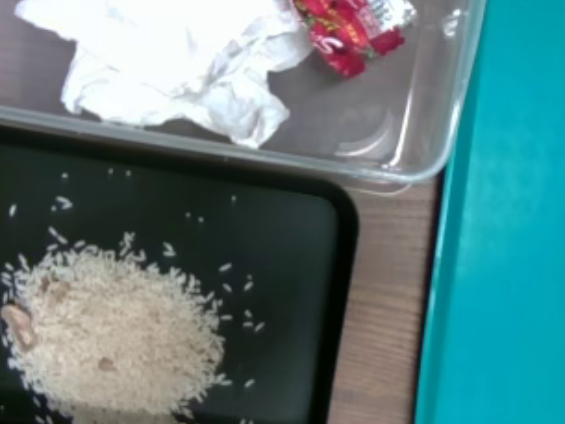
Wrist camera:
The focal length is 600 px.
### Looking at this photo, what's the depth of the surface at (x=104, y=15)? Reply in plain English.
It's 36.5 centimeters away.

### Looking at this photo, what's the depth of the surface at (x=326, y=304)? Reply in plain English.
It's 38.0 centimeters away.

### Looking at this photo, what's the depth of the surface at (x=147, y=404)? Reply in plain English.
It's 38.7 centimeters away.

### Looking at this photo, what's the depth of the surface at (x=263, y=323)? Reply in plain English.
It's 38.2 centimeters away.

